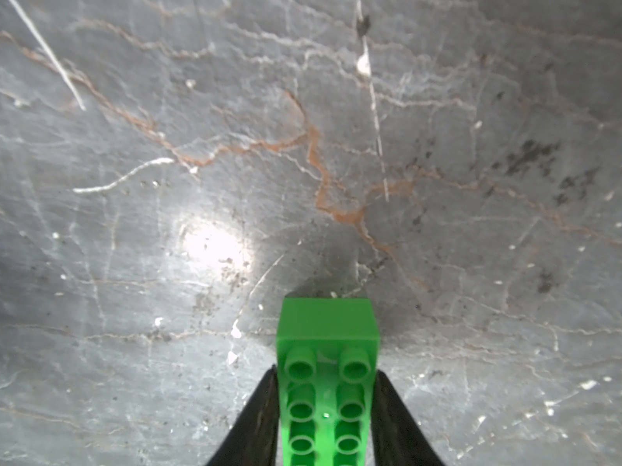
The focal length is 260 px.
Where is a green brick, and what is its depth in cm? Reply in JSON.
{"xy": [328, 332], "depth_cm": 8.0}
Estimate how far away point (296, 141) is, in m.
0.07
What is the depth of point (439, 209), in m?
0.08
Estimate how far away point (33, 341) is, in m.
0.10
